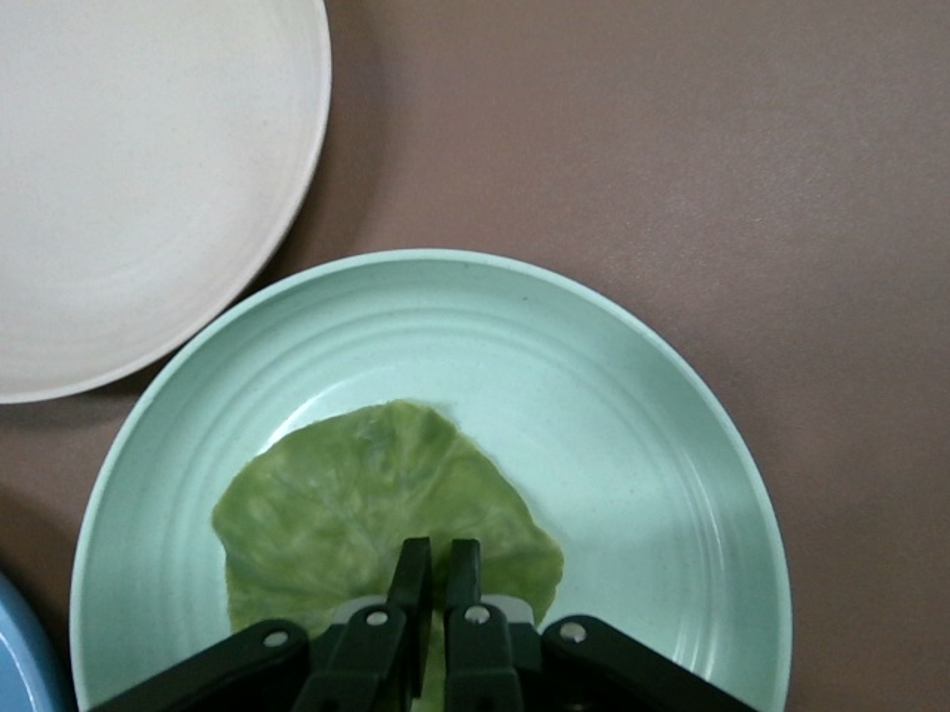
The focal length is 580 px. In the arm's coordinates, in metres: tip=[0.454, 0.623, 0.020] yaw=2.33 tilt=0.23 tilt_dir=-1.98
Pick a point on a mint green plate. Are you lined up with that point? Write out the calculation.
Mint green plate: pixel (621, 451)
Spot straight below the gripper: (447, 554)
Offset right in the picture ≈ 0.054 m
Offset up in the picture ≈ 0.032 m
Picture right, in the arm's axes = (cos(yaw), sin(yaw)) = (cos(2.33), sin(2.33)) = (-0.688, 0.725)
Picture up, in the arm's axes = (-sin(yaw), cos(yaw)) = (-0.725, -0.688)
Move = offset right × picture right + offset up × picture up = 0.054 × (-0.688, 0.725) + 0.032 × (-0.725, -0.688) = (-0.060, 0.017) m
Target = tip + move = (0.454, 0.623) + (-0.060, 0.017) = (0.394, 0.640) m
Distance to move = √((-0.060)² + 0.017²) = 0.062 m
Lined up (within 0.02 m)? 0.062 ≥ 0.02, so no
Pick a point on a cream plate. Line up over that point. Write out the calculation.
Cream plate: pixel (164, 125)
Spot straight below the gripper: (447, 554)
Offset right in the picture ≈ -0.097 m
Offset up in the picture ≈ 0.143 m
Picture right, in the arm's axes = (cos(yaw), sin(yaw)) = (cos(2.33), sin(2.33)) = (-0.688, 0.725)
Picture up, in the arm's axes = (-sin(yaw), cos(yaw)) = (-0.725, -0.688)
Move = offset right × picture right + offset up × picture up = -0.097 × (-0.688, 0.725) + 0.143 × (-0.725, -0.688) = (-0.037, -0.169) m
Target = tip + move = (0.454, 0.623) + (-0.037, -0.169) = (0.417, 0.454) m
Distance to move = √((-0.037)² + (-0.169)²) = 0.173 m
Already lined up (within 0.02 m)? 0.173 ≥ 0.02, so no
